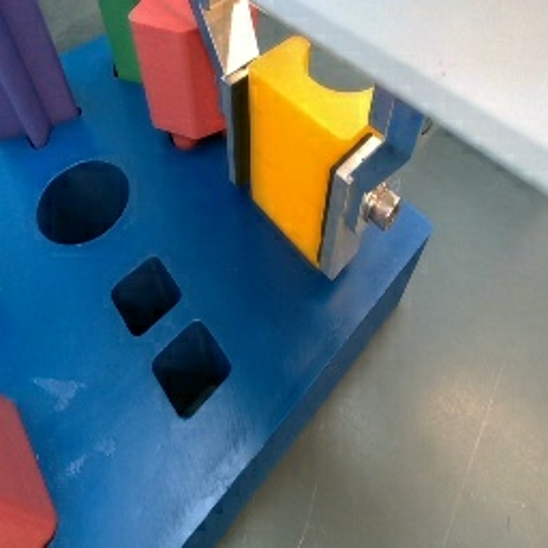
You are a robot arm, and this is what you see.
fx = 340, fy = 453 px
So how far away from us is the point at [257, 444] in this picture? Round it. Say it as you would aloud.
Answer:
eleven centimetres
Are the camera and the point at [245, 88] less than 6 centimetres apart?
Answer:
no
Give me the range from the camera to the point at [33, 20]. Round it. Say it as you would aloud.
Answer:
sixteen centimetres
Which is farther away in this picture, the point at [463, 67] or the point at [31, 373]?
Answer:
the point at [31, 373]
